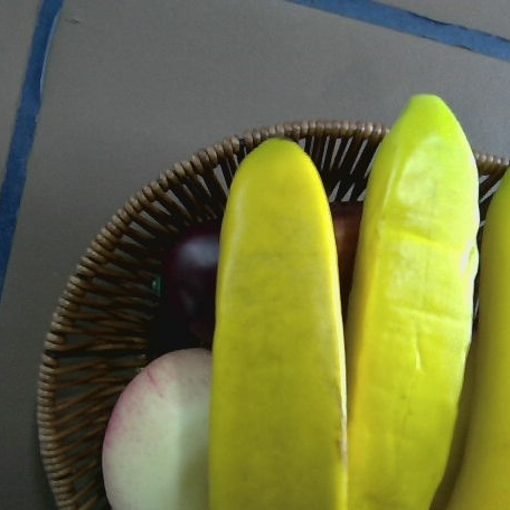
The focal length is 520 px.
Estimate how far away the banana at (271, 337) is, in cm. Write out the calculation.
Real span ≈ 3.6 cm
Opposite edges: (214, 337), (342, 337)
Span in the image = 342 - 214 = 128 px
Distance = focal length * real span / span in the image = 520 * 3.6 / 128 = 14.6 cm
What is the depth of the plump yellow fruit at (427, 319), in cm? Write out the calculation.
Real span ≈ 3.6 cm
Opposite edges: (349, 310), (471, 325)
Span in the image = sqrt((471 - 349)^2 + (325 - 310)^2) = 123 px
Distance = focal length * real span / span in the image = 520 * 3.6 / 123 = 15.2 cm
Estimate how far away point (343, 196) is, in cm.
22.2
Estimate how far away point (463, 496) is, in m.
0.155
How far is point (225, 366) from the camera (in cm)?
14.8
